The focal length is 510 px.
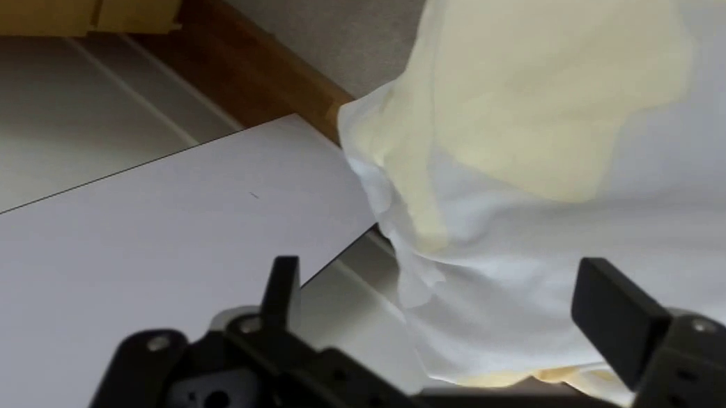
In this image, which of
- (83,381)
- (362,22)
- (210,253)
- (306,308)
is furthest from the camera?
(362,22)

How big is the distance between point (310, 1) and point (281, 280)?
1105mm

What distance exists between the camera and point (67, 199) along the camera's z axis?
0.710 metres

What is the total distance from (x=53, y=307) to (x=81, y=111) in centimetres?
54.2

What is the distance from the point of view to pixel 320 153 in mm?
1154

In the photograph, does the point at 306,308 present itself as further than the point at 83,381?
Yes

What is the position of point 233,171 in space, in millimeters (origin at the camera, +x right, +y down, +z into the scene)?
(-242, -60, 946)

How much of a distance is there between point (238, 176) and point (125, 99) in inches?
14.71

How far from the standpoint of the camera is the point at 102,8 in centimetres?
101.4

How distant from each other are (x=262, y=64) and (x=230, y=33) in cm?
10.6

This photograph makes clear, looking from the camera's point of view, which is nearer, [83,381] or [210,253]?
[83,381]

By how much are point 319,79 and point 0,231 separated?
0.738 meters

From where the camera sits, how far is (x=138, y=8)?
1.100 meters

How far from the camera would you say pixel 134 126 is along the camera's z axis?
105.3 cm

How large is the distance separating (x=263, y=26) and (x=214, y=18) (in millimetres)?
131

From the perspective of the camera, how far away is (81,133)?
94.5 centimetres

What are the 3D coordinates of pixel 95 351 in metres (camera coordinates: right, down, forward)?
(-0.311, 0.172, 0.574)

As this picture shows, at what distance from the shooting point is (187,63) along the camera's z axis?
4.225 feet

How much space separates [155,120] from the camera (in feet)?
3.639

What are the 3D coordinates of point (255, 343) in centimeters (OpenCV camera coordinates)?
(-2.3, 3.0, 10.7)

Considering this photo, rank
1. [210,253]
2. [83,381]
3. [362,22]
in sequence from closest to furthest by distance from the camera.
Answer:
[83,381] < [210,253] < [362,22]

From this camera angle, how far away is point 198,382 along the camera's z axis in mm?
107

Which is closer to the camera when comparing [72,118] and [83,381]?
[83,381]
